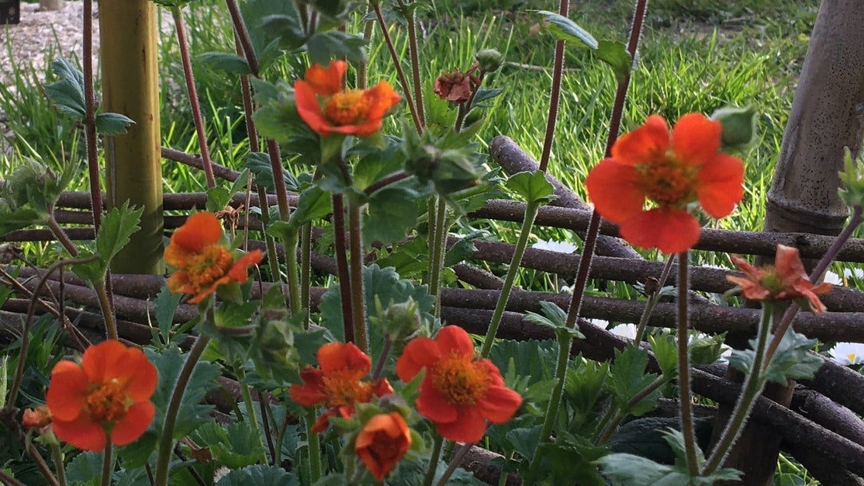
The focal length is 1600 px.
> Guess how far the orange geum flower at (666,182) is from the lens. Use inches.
14.6 inches
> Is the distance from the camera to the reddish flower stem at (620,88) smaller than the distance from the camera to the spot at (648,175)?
no
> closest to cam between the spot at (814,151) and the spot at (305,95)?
the spot at (305,95)
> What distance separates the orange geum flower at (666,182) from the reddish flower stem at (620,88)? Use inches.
3.7 inches
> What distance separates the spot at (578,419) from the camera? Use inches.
19.6 inches
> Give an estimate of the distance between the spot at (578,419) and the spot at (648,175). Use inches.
5.7 inches
